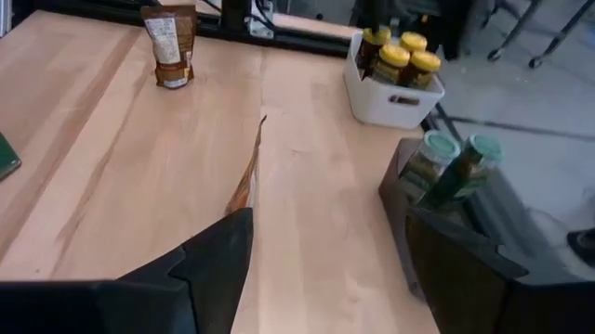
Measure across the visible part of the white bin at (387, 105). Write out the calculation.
True size ≈ 18.2 cm
Edges: (345, 68), (426, 115)
Size in pixels = √((426 − 345)² + (115 − 68)²) = 94 px
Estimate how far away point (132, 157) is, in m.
0.378
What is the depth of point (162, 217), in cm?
33.2
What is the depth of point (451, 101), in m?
2.497
